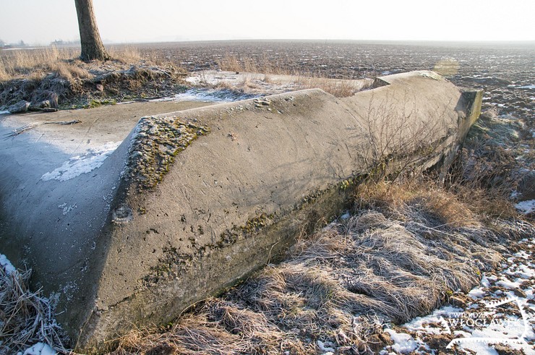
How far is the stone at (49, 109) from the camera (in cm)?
605.9
